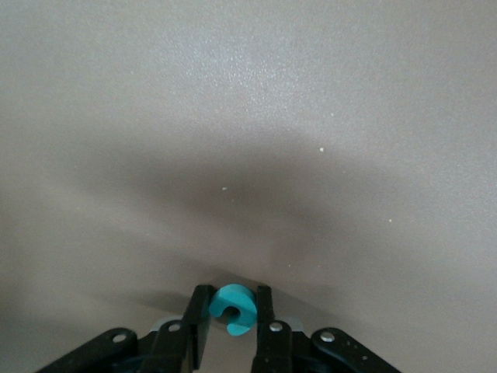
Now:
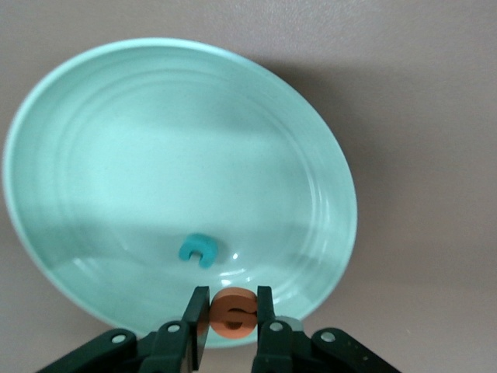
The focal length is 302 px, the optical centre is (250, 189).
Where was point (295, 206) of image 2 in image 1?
out of view
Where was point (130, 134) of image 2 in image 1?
out of view
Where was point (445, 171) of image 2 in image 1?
[81, 270]
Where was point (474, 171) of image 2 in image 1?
[111, 279]
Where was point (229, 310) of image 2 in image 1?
moved
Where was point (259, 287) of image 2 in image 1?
on the gripper
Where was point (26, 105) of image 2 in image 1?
out of view
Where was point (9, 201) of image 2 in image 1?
out of view
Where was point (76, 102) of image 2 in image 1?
out of view
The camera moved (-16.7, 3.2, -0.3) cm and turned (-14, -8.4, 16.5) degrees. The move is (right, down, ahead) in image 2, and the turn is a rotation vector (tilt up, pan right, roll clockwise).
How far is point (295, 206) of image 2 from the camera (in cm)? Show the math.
Same point in image 1: out of view, so can't triangulate
Estimated depth ≈ 18.1 cm
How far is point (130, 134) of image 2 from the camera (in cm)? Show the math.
Same point in image 1: out of view, so can't triangulate
Estimated depth ≈ 17.0 cm
